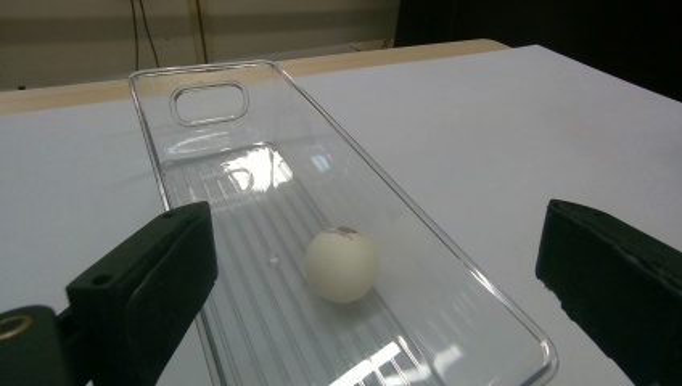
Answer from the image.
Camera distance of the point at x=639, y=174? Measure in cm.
roughly 34.2 centimetres
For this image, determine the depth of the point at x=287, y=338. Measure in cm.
roughly 18.2 centimetres
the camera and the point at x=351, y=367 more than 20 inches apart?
no
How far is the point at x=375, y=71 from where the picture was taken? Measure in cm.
roughly 45.6 centimetres
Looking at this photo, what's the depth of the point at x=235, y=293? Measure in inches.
roughly 7.8 inches
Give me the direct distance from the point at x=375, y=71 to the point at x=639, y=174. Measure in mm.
roughly 308 millimetres
